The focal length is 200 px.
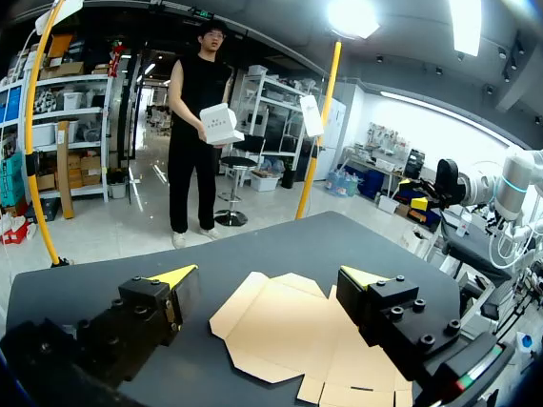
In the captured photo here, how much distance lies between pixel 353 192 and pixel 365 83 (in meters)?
2.721

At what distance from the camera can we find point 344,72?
3908mm

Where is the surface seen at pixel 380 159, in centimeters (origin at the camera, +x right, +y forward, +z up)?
(243.3, 394.4, 95.9)

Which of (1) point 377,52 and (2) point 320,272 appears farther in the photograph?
(1) point 377,52

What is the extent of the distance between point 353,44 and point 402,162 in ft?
9.334

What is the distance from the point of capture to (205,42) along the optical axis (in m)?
0.958

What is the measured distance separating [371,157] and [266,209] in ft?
10.124

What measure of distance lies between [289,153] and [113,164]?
2.860 metres

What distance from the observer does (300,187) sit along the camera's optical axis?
148.74 inches

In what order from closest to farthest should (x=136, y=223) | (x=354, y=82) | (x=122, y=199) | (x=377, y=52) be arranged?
(x=136, y=223)
(x=122, y=199)
(x=377, y=52)
(x=354, y=82)

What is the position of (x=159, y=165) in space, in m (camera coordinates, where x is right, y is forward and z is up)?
(-2.082, 3.289, 0.697)

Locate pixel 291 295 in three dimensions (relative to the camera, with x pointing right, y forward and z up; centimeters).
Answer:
(4.0, 38.3, -19.0)

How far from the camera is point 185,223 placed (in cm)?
156.5

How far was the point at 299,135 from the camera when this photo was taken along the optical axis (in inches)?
144.10

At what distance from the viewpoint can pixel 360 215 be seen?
3058 mm

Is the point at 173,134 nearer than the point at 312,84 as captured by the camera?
Yes

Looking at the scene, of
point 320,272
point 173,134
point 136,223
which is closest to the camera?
point 320,272

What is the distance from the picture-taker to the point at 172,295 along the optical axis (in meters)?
0.078

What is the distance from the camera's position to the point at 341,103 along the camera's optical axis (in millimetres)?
3957

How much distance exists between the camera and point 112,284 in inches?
10.87

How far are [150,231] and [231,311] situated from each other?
1.641 metres

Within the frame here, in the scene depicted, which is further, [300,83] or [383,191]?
[383,191]

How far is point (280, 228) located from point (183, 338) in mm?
458
